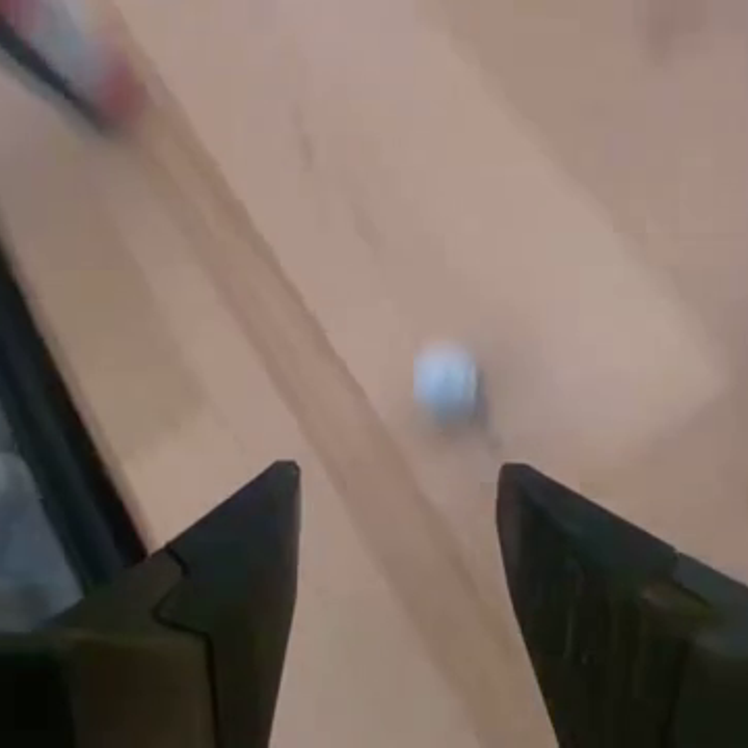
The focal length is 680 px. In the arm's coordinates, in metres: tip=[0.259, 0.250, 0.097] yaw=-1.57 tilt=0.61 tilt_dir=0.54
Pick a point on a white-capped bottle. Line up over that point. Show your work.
White-capped bottle: at (449, 383)
Spot straight below the gripper: (497, 476)
Offset right in the picture ~ -0.010 m
Offset up in the picture ~ 0.026 m
Picture right, in the arm's axes = (cos(yaw), sin(yaw)) = (cos(-1.57), sin(-1.57)) = (0.001, -1.000)
Picture up, in the arm's axes = (-sin(yaw), cos(yaw)) = (1.000, 0.001)
Move = offset right * picture right + offset up * picture up = -0.010 * (0.001, -1.000) + 0.026 * (1.000, 0.001) = (0.026, 0.010) m
Goal = tip + move = (0.259, 0.250) + (0.026, 0.010) = (0.285, 0.260) m
Distance to move = sqrt(0.026**2 + 0.010**2) = 0.028 m
Already lined up (within 0.02 m)? 0.028 >= 0.02, so no
